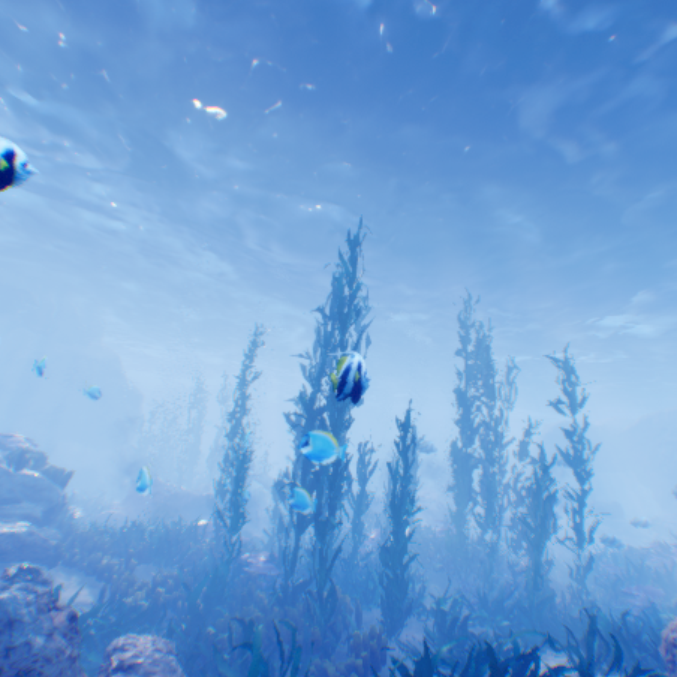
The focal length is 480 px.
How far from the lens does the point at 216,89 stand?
13.0 meters

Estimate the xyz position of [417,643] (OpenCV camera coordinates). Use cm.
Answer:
(159, 608, 920)

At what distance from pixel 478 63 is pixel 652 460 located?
110 ft

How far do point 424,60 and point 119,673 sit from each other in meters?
12.6

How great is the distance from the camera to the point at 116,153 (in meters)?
16.5

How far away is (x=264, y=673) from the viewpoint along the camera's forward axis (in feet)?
20.3

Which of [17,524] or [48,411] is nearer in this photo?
[17,524]

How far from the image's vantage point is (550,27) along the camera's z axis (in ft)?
32.2

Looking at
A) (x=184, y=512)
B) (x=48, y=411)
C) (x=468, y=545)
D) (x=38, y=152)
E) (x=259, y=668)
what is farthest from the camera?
(x=48, y=411)

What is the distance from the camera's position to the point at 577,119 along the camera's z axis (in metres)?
12.0

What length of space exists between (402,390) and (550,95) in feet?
156

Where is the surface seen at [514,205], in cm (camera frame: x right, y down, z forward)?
(608, -450, 1618)

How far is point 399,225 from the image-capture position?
18.6 m

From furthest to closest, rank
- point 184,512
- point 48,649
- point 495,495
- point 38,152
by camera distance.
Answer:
point 184,512
point 38,152
point 495,495
point 48,649

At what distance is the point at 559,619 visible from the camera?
10.1 meters

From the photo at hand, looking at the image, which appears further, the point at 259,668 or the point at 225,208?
the point at 225,208

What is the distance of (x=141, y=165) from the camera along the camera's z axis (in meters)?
17.0

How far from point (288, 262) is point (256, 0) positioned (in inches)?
539

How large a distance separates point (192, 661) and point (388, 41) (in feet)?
41.8

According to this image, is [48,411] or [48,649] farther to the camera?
[48,411]

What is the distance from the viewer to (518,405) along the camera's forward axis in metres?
58.6

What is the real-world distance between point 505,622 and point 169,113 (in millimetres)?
15887

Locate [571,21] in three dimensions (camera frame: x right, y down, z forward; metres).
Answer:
(4.73, -6.36, 9.61)
